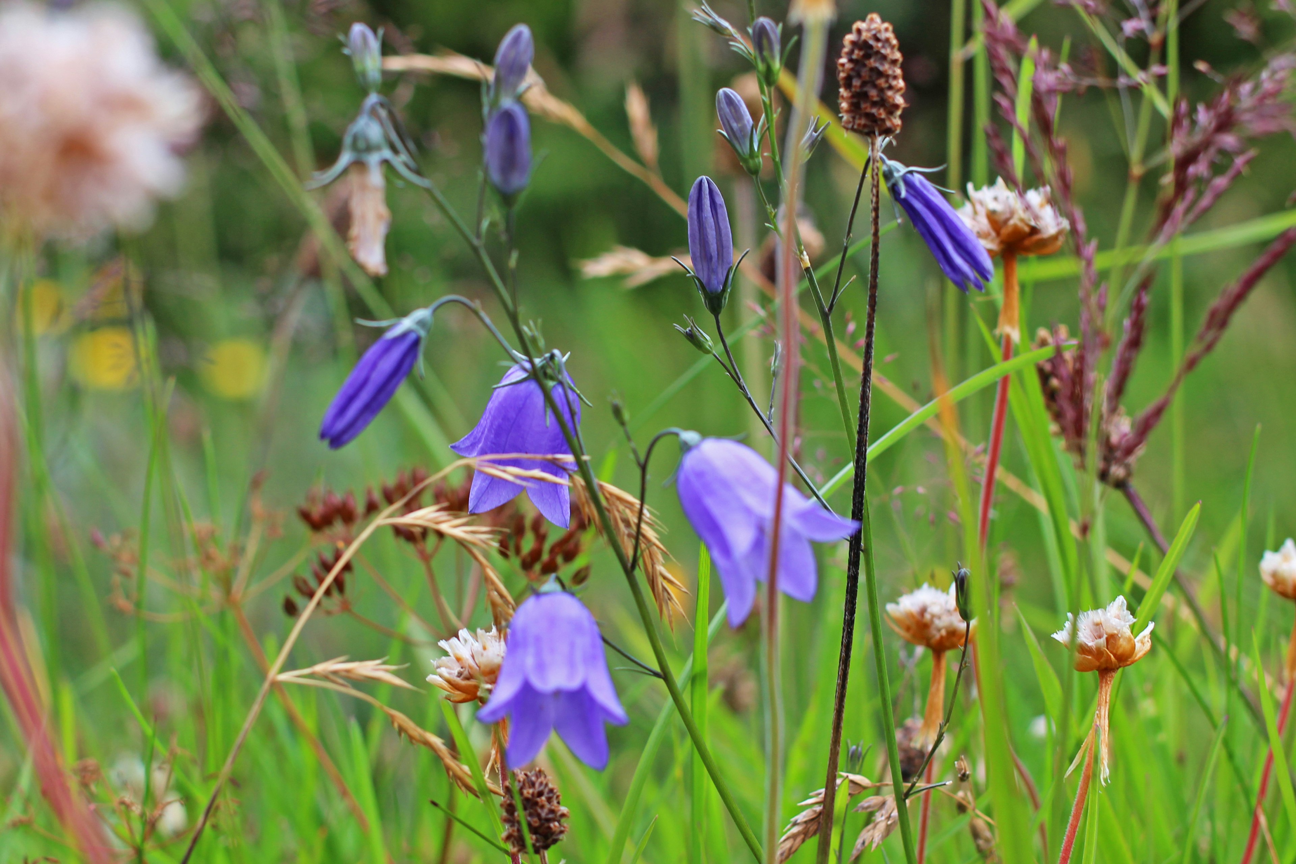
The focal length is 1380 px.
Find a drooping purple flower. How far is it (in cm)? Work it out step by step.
Pixel: (748, 519)
Opposite edges: (690, 447), (813, 596)
Span in the image = √((813 - 690)² + (596 - 447)²) = 193 px
Actual span ≈ 2.1 cm
Depth = focal length · actual span / span in the image = 1380 · 2.1 / 193 = 15.0 cm
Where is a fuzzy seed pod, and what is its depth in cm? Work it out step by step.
Pixel: (871, 79)
Opposite edges: (870, 13), (872, 134)
Span in the image = √((872 - 870)² + (134 - 13)²) = 121 px
Actual span ≈ 1.5 cm
Depth = focal length · actual span / span in the image = 1380 · 1.5 / 121 = 17.1 cm
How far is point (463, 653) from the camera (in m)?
0.178
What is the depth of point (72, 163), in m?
0.186
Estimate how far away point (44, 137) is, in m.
0.182
